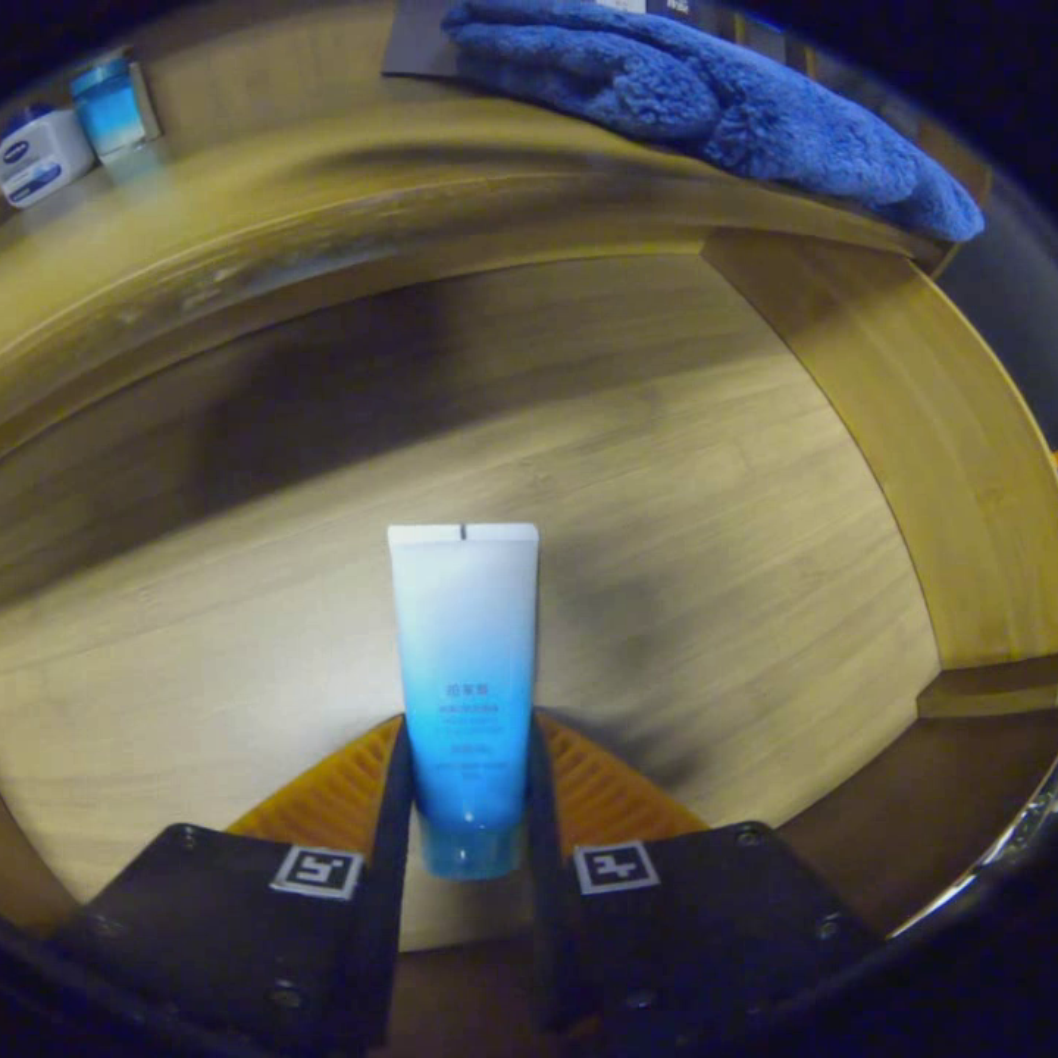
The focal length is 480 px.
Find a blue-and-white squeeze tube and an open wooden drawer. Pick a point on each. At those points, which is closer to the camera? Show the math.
Blue-and-white squeeze tube: pixel (465, 661), depth ≈ 12.2 cm
Open wooden drawer: pixel (669, 485), depth ≈ 18.1 cm
Compare the depths: 12.2 < 18.1
Closer to the camera: blue-and-white squeeze tube
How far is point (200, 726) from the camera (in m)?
0.155
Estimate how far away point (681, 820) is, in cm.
8.1
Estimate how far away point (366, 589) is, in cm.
16.9
